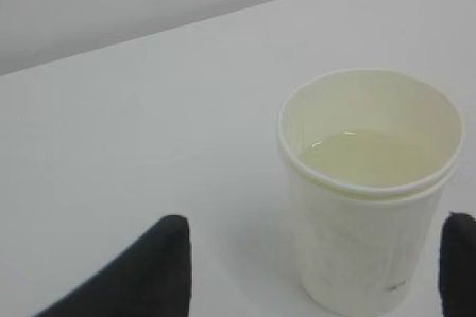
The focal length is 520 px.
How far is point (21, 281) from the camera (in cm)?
24.6
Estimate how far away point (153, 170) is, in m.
0.309
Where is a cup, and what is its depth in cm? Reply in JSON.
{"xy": [360, 231], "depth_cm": 18.6}
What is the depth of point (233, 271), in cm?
25.2
